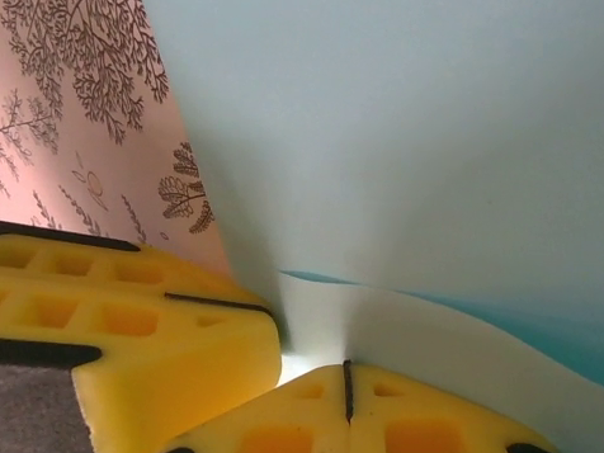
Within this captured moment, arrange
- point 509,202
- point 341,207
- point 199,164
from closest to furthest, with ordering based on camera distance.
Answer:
point 509,202 → point 341,207 → point 199,164

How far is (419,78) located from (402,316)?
3.8 centimetres

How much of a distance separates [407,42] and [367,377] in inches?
2.12

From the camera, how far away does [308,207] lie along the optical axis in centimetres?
8.4

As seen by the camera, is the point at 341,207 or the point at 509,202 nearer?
the point at 509,202

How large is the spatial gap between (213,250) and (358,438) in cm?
5.9

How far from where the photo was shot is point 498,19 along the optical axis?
5.0 cm

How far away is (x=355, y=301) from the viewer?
0.280 ft

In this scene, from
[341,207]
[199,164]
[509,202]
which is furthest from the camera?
[199,164]

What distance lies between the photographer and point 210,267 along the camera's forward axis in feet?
0.384

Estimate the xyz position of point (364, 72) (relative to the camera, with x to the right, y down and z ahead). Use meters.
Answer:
(0.008, -0.021, 0.065)

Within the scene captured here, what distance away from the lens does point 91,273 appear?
3.93 inches

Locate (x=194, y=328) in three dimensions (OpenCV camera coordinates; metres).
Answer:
(-0.018, 0.018, 0.089)

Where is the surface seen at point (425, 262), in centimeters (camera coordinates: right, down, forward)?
(1.8, 0.5, 7.1)

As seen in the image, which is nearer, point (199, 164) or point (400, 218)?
point (400, 218)

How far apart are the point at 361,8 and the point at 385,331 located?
0.051m

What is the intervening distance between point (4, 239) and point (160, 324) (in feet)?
0.140

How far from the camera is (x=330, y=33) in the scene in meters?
0.067

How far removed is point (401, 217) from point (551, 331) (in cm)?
2.5

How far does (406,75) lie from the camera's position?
61 millimetres

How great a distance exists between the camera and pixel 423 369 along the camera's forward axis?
0.262ft

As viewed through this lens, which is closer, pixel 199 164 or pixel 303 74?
pixel 303 74

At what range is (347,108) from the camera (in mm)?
70
